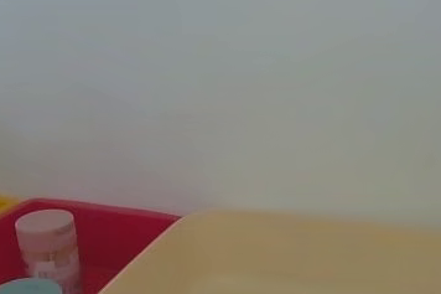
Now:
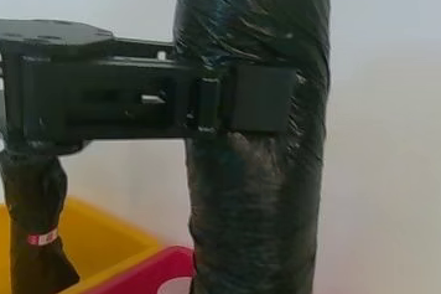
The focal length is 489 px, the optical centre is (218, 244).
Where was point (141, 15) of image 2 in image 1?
out of view
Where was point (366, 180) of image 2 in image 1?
[170, 92]
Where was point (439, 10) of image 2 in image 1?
out of view
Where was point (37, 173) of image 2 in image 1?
out of view
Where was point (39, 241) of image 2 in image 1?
out of view
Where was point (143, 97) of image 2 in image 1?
moved
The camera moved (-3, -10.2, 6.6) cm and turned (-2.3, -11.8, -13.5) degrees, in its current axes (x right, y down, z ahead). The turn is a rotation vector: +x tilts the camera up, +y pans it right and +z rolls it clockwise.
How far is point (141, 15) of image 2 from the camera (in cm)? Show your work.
Same point in image 1: out of view, so can't triangulate
Estimated depth ≈ 41.9 cm
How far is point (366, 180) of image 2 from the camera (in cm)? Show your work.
Same point in image 1: (170, 92)
Lens distortion: small
With the camera's turn undone = (170, 92) rotated by (2.3, 11.8, 13.5) degrees = (310, 74)
Parallax in y = 74 - 180 = -106 px
Pixels from centre = 74 - 244 = -170 px
Depth = (focal length * move down - pixels from centre * move ahead) / parallax = (489 * (-10.2) - (-170) * 6.6) / (-106) = (-4987.8 - (-1122)) / (-106) = -3865.8 / (-106) = 36.5 cm
